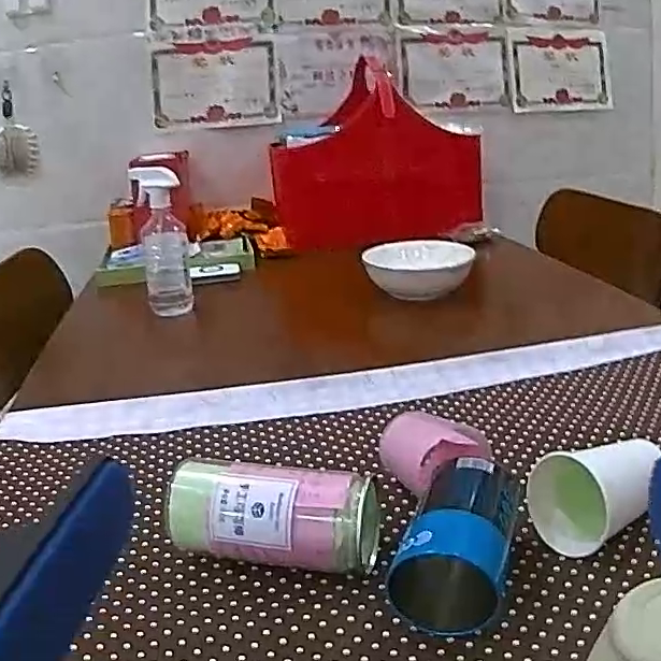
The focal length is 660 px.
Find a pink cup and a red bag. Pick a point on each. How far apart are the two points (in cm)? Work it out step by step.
Pink cup: at (420, 440), depth ≈ 47.7 cm
Red bag: at (390, 178), depth ≈ 130.2 cm
Offset in the image plane ≈ 31.2 cm
Depth offset = 130.2 - 47.7 = 82.5 cm
Total distance = √(offset in the image plane² + depth offset²) = √(31.2² + 82.5²) = 88.2 cm
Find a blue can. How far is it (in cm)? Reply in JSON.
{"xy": [456, 547], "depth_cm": 33.9}
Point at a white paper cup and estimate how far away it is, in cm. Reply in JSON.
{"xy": [570, 518], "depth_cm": 43.5}
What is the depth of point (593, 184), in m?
1.677
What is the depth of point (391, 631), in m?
0.358
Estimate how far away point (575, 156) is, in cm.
164.2
